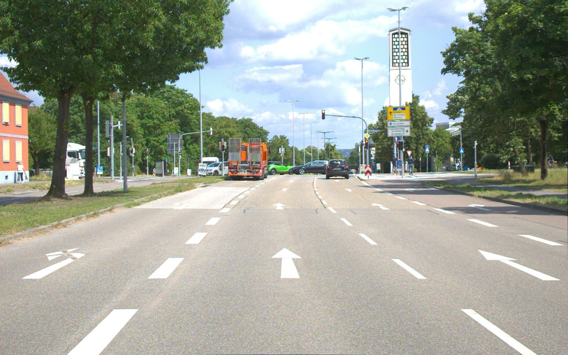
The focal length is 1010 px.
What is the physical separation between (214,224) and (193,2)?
14.1m

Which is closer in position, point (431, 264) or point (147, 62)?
point (431, 264)

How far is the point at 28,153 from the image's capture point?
76513 millimetres

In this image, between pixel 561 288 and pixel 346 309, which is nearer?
pixel 346 309

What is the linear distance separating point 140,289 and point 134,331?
3075mm

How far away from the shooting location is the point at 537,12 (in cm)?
4558

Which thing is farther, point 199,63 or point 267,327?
point 199,63

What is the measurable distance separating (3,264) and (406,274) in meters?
5.97

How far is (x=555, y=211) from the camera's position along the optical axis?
32.4 meters

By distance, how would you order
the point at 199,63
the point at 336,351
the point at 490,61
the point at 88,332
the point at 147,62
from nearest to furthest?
the point at 336,351
the point at 88,332
the point at 147,62
the point at 199,63
the point at 490,61

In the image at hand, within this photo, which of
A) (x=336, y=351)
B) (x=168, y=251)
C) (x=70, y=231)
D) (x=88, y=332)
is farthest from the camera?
(x=70, y=231)

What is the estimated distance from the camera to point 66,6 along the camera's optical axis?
33835 mm

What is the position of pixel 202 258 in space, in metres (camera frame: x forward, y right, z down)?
(16.27, -1.28, 1.35)

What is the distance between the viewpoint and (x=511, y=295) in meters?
12.0

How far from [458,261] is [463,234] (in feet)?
19.2

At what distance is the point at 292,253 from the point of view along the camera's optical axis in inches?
670

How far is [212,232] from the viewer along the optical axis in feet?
73.0

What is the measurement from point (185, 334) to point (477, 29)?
2132 inches

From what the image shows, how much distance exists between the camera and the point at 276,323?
376 inches

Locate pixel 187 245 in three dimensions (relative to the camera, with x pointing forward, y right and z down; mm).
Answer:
(18912, -1771, 1319)

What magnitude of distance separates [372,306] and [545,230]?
1417cm

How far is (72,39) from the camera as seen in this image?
34.1 m

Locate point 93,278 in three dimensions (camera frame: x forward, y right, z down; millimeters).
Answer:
(13372, -2481, 1372)
